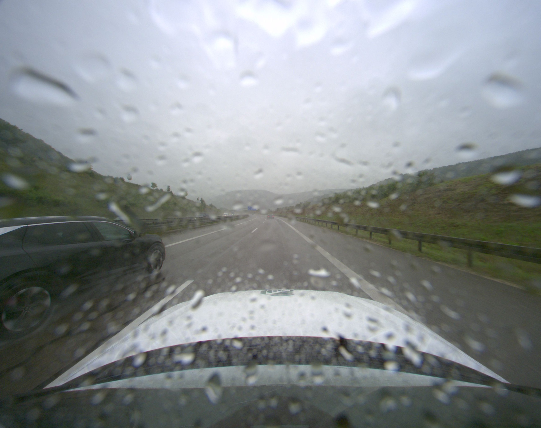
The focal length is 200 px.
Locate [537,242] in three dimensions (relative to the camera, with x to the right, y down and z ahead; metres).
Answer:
(9.03, 0.99, 6.95)

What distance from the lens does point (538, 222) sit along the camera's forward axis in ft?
25.6

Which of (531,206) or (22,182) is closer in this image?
(531,206)

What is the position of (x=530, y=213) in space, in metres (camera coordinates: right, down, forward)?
(10.69, 0.04, 8.45)

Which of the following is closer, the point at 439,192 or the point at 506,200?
the point at 506,200

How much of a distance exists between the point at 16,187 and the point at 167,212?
36.9 metres

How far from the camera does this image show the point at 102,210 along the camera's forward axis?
41253 millimetres

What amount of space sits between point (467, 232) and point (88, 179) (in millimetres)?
80065

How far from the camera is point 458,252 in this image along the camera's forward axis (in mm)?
8330

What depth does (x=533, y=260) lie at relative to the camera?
4.24 meters

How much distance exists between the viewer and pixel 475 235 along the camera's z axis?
8.98 meters

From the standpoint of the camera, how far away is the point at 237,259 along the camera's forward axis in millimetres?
6806

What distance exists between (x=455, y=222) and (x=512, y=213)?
7.23 feet

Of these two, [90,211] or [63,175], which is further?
[63,175]

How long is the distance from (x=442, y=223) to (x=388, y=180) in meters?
15.1

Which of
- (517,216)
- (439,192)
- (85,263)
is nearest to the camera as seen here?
(85,263)

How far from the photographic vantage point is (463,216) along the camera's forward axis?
11.1 metres

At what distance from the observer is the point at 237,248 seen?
902cm

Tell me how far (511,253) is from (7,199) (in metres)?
47.1

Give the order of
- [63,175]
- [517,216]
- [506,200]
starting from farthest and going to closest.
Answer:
[63,175]
[506,200]
[517,216]

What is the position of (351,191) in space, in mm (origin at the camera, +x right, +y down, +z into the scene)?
(14192, -3965, 37376)

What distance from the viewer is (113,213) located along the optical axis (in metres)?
43.2

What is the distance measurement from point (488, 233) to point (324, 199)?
49022 millimetres
